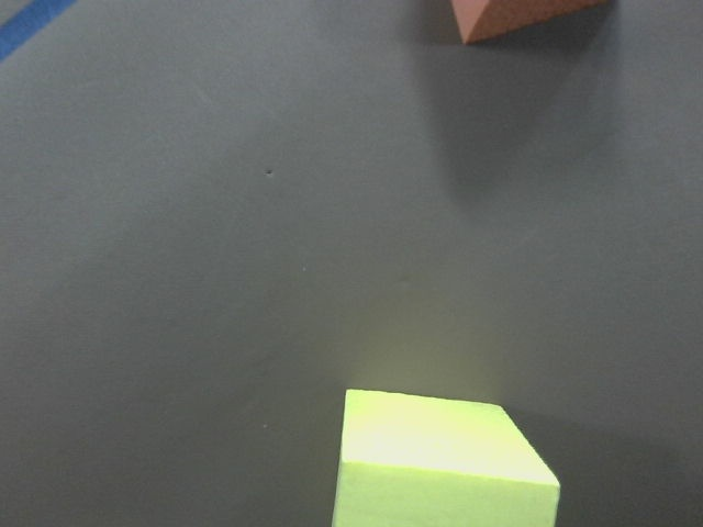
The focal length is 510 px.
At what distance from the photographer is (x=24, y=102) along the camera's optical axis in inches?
7.36

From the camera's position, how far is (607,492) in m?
0.200

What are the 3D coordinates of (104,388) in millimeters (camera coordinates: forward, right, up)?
(197, -95, -47)

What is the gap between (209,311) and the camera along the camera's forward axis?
0.194 m

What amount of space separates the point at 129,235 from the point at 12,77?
2.80 inches

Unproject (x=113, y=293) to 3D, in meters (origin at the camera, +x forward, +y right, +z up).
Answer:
(0.193, -0.090, -0.010)

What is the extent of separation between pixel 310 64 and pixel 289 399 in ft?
0.411

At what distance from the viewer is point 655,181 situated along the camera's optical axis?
7.41 inches

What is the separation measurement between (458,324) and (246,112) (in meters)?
0.111

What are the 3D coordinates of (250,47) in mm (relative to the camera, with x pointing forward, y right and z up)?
(185, -37, 79)

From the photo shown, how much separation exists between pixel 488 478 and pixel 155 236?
0.140 m

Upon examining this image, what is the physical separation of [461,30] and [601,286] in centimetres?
10.7

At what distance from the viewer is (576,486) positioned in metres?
0.199

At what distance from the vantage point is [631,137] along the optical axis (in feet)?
0.613

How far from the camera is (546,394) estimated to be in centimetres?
19.6

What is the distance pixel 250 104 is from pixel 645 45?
0.144m

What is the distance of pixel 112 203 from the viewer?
7.49 inches

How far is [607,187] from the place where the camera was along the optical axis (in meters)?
0.189
